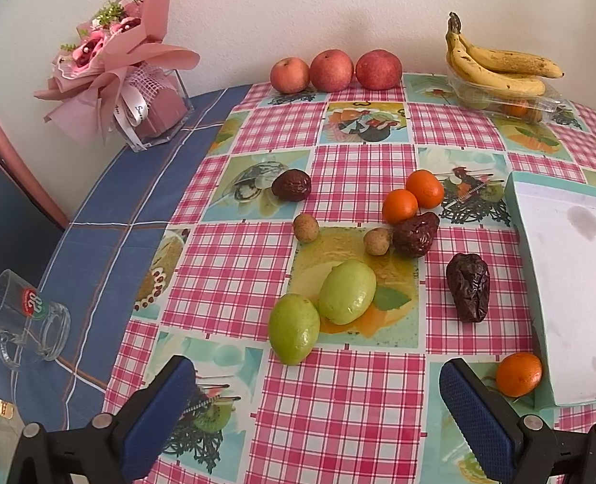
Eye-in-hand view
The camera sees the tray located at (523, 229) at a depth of 0.207 metres.
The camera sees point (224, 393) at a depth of 0.212 metres.
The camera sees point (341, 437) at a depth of 0.172 metres.
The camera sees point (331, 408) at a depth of 0.188 metres.
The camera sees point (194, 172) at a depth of 0.400 metres.
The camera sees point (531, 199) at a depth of 0.247 metres.
